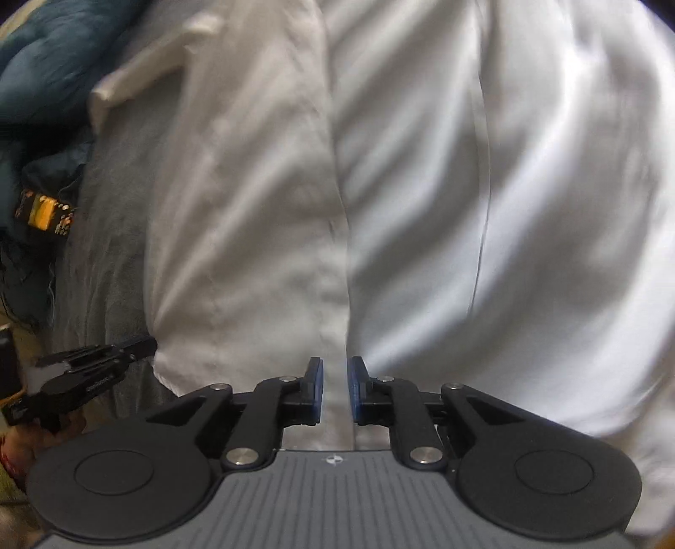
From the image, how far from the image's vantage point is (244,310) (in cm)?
20.3

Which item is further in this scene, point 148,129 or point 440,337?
point 148,129

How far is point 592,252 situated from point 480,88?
0.104 m

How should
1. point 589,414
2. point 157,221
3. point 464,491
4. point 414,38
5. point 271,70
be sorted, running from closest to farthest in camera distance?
point 464,491, point 589,414, point 414,38, point 271,70, point 157,221

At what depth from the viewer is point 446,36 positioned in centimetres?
13.7

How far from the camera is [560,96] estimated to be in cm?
11.3

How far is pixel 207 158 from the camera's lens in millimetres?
221

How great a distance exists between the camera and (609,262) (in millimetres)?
107

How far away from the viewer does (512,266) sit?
5.16 inches

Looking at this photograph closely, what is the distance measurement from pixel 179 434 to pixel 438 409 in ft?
0.222

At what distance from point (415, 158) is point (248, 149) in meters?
0.121

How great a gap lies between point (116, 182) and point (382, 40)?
366 millimetres

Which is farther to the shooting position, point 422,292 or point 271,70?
point 271,70

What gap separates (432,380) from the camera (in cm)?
15.3

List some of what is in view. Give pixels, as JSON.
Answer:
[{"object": "blue duvet", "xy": [46, 63]}]

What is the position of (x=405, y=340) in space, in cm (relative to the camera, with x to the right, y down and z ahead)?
(3.4, 2.6, 15.8)

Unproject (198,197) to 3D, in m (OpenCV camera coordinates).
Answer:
(-0.112, -0.074, 0.223)

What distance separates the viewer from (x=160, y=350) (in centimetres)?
25.5
